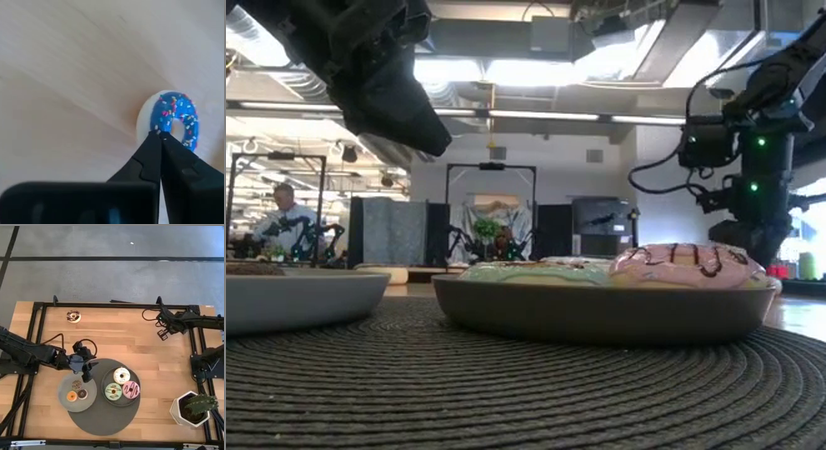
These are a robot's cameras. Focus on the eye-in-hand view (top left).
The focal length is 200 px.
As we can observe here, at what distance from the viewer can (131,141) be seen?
13.9 centimetres

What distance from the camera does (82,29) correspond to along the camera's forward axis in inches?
4.91

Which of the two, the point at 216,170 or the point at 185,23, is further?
the point at 185,23

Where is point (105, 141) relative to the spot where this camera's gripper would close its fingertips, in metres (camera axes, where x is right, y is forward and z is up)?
(-0.031, 0.028, -0.001)

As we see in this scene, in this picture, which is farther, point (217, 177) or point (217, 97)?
point (217, 97)

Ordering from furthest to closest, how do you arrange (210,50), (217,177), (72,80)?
1. (210,50)
2. (72,80)
3. (217,177)

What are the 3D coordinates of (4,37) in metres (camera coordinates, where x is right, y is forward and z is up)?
(-0.057, 0.117, 0.040)

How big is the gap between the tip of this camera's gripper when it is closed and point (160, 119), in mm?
21

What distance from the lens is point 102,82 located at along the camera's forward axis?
0.131 meters

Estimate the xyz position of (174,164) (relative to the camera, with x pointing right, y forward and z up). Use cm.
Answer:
(2.3, 7.1, -1.9)

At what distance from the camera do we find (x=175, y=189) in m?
0.072

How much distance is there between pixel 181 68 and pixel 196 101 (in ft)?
0.094

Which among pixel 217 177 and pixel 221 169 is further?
pixel 221 169

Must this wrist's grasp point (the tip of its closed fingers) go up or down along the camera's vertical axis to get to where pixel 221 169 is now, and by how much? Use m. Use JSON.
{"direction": "down", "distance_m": 0.032}

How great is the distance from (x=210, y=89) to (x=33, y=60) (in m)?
0.126

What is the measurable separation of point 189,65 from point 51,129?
105 millimetres

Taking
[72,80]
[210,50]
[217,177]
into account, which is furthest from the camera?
[210,50]

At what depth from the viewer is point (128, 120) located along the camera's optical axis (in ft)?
0.451

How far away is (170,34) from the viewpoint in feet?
0.454

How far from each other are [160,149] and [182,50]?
9.2cm

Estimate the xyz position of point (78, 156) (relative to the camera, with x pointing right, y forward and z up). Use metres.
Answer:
(-0.020, 0.131, -0.028)

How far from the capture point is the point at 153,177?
0.198 ft

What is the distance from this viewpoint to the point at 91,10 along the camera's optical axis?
4.92 inches

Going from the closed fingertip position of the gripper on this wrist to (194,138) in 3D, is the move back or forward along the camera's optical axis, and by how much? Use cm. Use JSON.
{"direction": "forward", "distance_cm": 2.3}

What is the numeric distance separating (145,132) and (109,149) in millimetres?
27

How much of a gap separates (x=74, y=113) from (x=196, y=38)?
4.08 inches

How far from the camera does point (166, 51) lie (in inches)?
5.46
